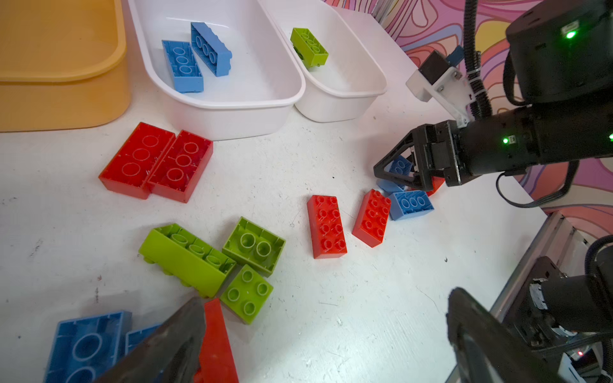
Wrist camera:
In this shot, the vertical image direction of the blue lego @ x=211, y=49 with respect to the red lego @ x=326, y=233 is up.
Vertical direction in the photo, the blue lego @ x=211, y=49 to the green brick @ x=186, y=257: down.
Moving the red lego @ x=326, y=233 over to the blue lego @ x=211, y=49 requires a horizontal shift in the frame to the left.
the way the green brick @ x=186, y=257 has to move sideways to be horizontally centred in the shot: right.
